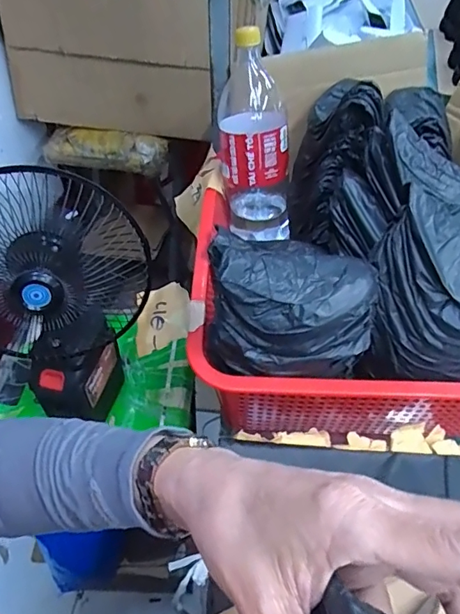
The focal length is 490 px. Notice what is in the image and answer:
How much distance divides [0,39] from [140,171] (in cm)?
44.6

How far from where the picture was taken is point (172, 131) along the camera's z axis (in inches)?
50.82

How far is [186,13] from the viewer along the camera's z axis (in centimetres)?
112.0

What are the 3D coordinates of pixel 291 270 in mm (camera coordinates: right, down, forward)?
(54, -32, 427)

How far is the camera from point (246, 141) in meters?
0.638

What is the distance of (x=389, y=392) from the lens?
0.462 m

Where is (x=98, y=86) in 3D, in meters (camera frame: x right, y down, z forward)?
(-0.321, -0.538, 1.189)

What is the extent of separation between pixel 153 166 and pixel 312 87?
602mm

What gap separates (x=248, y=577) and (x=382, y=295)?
337 millimetres

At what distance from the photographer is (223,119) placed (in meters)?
0.686

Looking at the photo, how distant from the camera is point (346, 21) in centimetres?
123.8

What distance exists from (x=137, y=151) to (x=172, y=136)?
0.412 feet

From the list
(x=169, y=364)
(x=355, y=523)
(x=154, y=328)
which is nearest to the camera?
(x=355, y=523)

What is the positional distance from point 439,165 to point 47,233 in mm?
407

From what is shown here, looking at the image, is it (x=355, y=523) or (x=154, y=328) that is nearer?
(x=355, y=523)

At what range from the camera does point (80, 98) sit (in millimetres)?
1213

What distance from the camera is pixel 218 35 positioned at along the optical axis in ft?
2.267

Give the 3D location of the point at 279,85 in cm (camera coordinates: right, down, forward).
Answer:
(7.3, -32.6, 71.6)

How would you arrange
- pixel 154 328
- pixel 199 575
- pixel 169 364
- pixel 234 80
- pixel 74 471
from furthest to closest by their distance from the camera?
pixel 169 364 → pixel 234 80 → pixel 154 328 → pixel 199 575 → pixel 74 471

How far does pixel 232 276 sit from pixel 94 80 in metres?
0.995

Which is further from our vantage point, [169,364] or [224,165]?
[169,364]

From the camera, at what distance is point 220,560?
0.613ft
